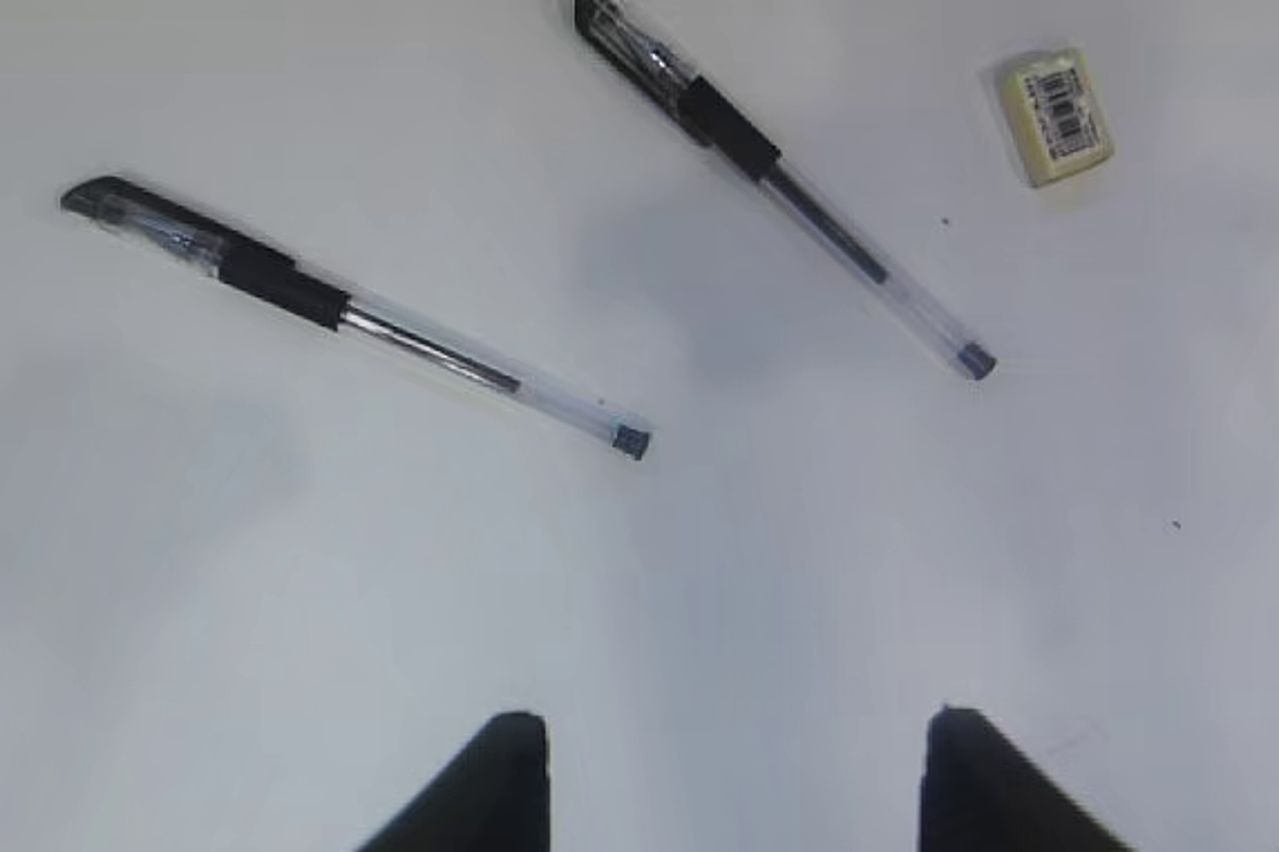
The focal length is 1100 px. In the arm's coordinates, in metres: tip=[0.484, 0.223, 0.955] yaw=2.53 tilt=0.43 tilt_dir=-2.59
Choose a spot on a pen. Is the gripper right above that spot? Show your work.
Pen: at (121, 206)
Where the gripper would land: (609, 635)
Gap right in the image ≈ -0.118 m
Gap up in the image ≈ 0.105 m
Image right, in the arm's axes = (cos(yaw), sin(yaw)) = (cos(2.53), sin(2.53)) = (-0.819, 0.574)
Image up, in the arm's axes = (-sin(yaw), cos(yaw)) = (-0.574, -0.819)
Move = gap right · image right + gap up · image up = -0.118 · (-0.819, 0.574) + 0.105 · (-0.574, -0.819) = (0.036, -0.154) m
Target = tip + move = (0.484, 0.223) + (0.036, -0.154) = (0.520, 0.069) m
Distance to move = √(0.036² + (-0.154)²) = 0.158 m
Lined up (within 0.02 m)? 0.158 ≥ 0.02, so no
